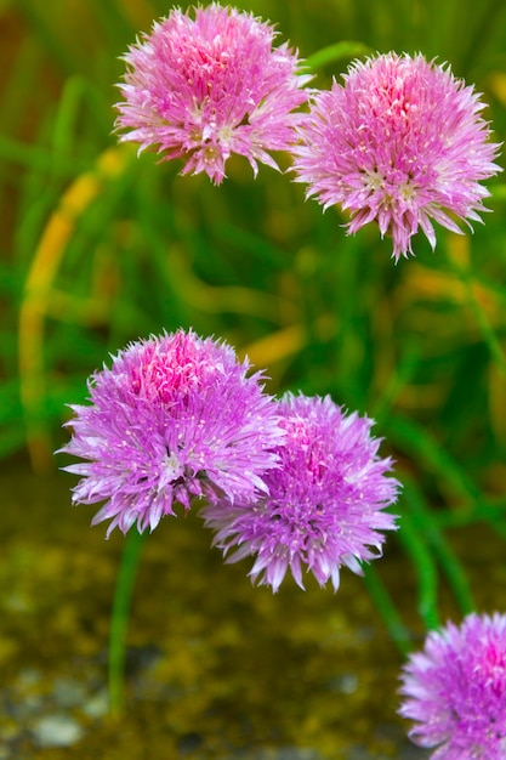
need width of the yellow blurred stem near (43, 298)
Something like 6 mm.
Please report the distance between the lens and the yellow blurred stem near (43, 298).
Somewhere near 383 mm.
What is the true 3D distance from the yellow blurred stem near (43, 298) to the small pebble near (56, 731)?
I'd say 108 mm.
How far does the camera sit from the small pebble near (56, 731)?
Approximately 317 mm.
